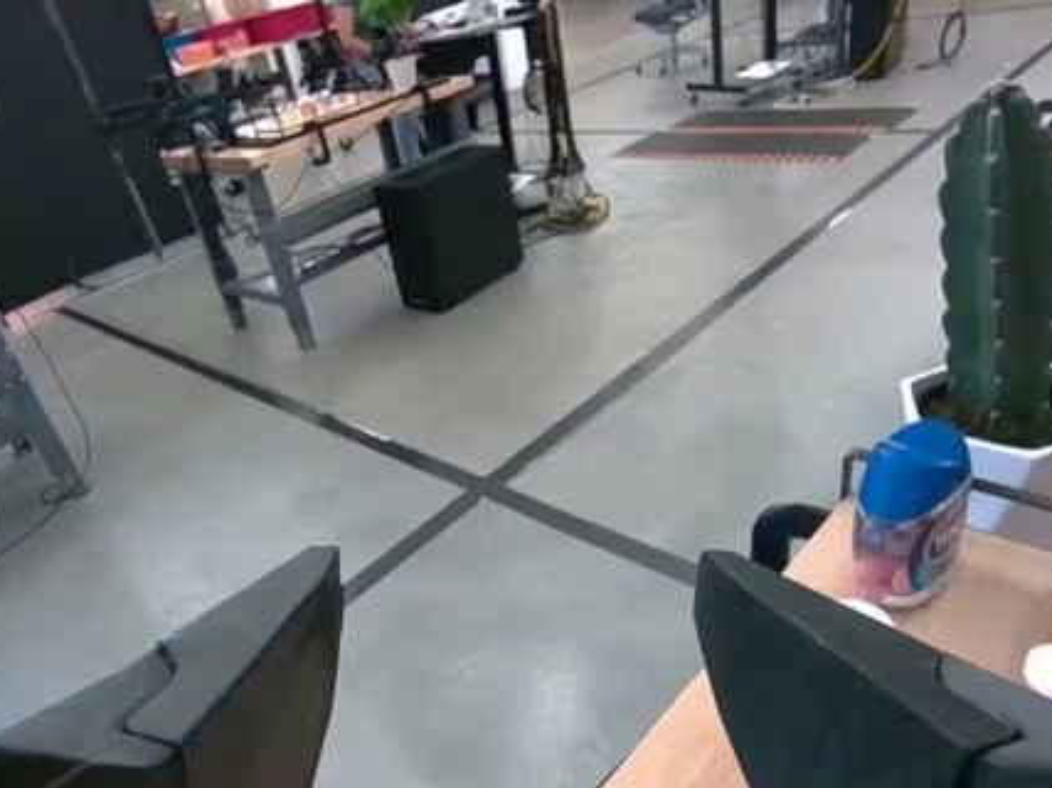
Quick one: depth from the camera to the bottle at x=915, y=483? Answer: About 0.389 meters
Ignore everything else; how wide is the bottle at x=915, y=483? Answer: About 0.053 meters
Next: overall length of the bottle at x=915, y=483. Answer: About 0.097 meters
